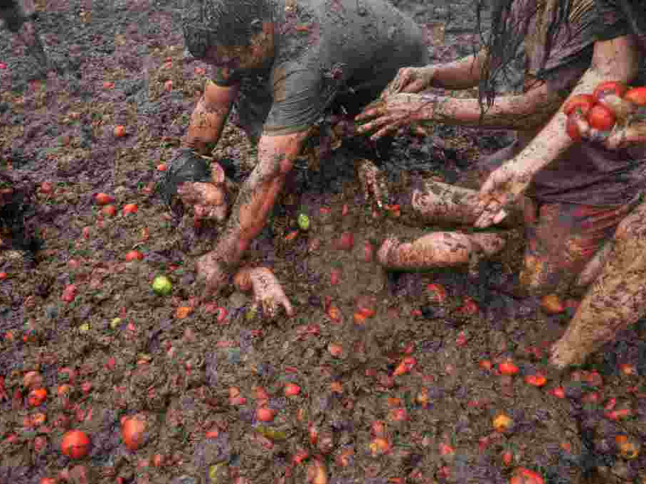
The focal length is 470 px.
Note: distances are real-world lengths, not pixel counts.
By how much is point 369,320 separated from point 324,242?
56 cm

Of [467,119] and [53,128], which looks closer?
[467,119]

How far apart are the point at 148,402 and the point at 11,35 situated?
213 inches

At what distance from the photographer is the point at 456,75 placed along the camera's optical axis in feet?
9.12

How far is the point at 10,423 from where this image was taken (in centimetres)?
206

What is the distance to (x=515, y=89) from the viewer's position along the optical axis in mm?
3729

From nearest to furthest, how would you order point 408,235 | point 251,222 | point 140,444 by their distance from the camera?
point 140,444
point 251,222
point 408,235

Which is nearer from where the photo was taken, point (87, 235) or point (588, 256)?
point (588, 256)

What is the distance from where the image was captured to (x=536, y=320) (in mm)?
2457

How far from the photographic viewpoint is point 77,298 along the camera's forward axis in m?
2.54

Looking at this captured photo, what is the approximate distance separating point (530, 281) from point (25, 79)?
194 inches

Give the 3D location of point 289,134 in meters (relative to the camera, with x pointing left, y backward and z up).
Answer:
(0.16, -2.23, 0.51)

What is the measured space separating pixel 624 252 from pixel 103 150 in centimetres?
347

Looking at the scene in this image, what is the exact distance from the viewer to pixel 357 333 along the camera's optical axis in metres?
2.40

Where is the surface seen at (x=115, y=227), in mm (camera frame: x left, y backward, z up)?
(1324, -2937, 91)

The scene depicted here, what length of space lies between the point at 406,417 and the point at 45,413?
1.64 metres

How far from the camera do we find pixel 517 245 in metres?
2.68

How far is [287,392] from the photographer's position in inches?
82.7

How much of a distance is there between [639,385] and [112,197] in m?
3.20

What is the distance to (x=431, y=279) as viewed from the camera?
2.57 m

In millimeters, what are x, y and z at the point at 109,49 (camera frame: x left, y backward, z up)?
(2334, -5037, 2111)

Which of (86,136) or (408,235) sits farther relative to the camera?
(86,136)

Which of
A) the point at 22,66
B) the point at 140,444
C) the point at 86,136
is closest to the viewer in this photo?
the point at 140,444
